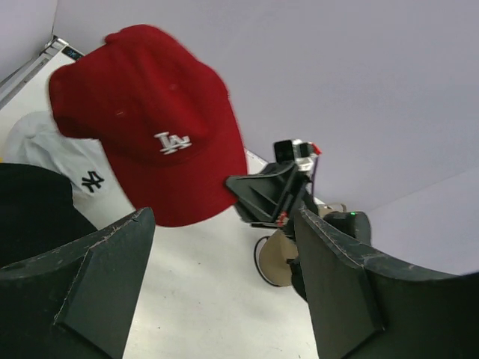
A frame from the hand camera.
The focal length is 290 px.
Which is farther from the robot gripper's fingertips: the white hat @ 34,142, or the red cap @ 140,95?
white hat
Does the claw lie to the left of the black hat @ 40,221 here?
no
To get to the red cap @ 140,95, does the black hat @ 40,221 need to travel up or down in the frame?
up
